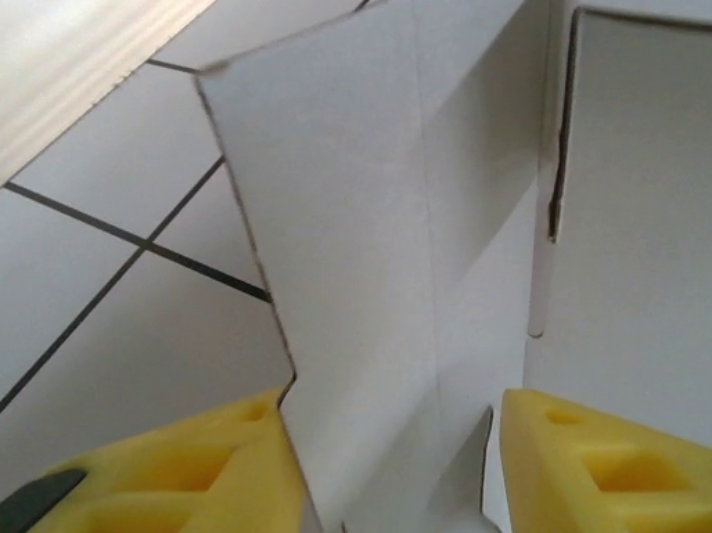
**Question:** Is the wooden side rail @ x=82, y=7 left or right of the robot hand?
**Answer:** left

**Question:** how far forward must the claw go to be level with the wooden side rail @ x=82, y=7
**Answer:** 220 mm

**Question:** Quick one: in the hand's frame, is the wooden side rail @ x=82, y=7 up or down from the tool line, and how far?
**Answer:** up by 46 mm

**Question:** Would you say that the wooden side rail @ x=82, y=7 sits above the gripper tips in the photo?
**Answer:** yes

